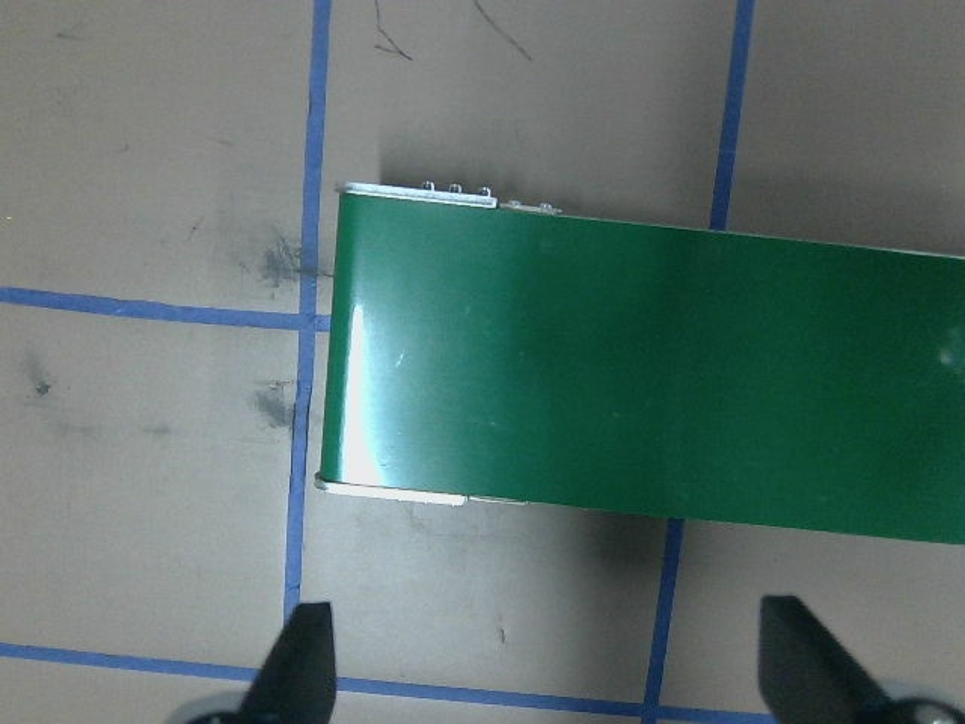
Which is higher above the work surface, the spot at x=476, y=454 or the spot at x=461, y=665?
the spot at x=476, y=454
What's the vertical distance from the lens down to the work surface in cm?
42.8 centimetres
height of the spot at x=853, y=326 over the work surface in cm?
6.7 centimetres
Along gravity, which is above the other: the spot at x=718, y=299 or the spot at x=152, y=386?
the spot at x=718, y=299
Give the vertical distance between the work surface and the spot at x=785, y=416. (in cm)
6.8 centimetres
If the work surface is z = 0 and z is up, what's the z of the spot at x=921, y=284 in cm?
6.7 centimetres
